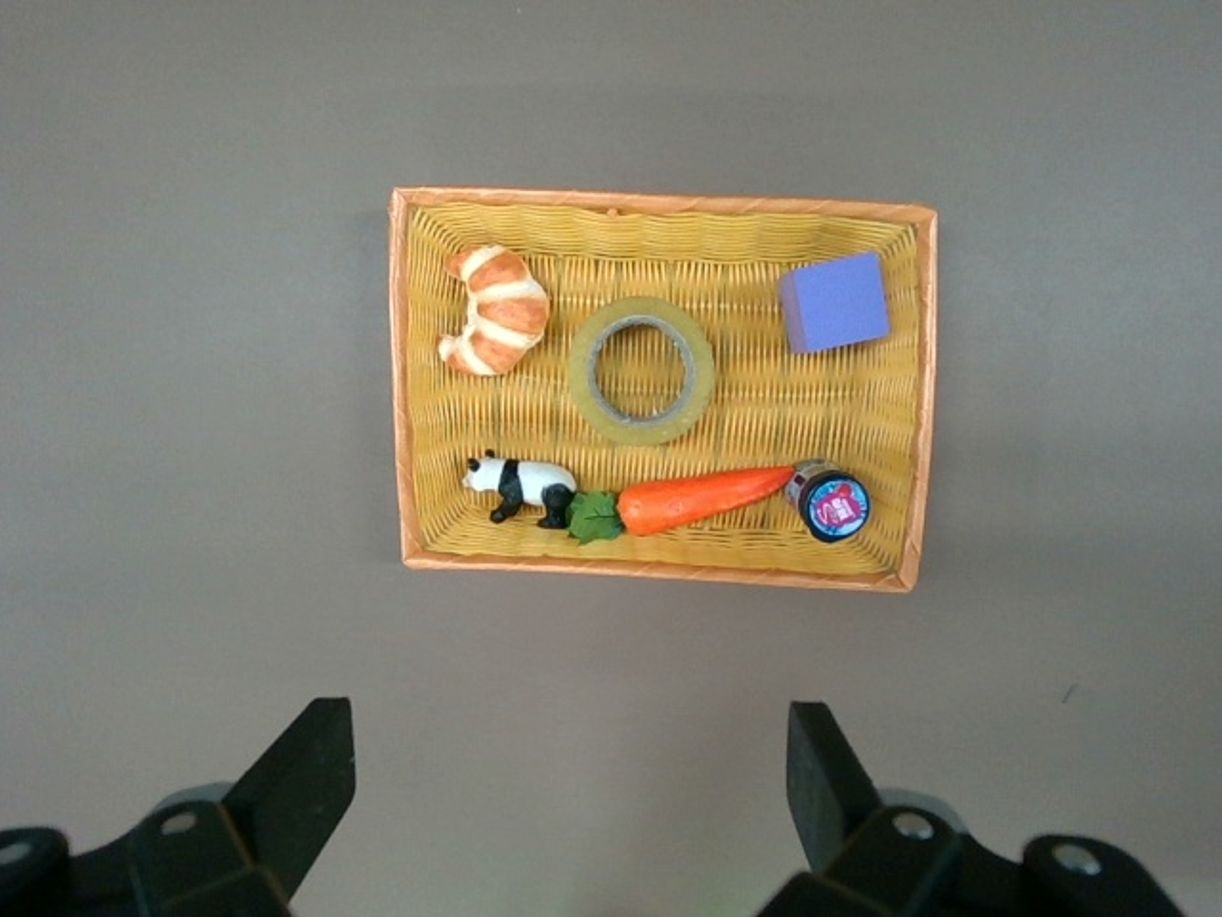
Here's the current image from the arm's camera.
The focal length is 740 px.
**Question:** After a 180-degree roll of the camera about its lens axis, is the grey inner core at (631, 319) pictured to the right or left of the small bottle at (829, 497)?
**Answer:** right

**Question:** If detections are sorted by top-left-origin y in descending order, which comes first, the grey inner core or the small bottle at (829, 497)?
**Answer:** the small bottle

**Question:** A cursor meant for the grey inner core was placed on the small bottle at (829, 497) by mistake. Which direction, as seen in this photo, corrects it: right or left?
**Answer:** left

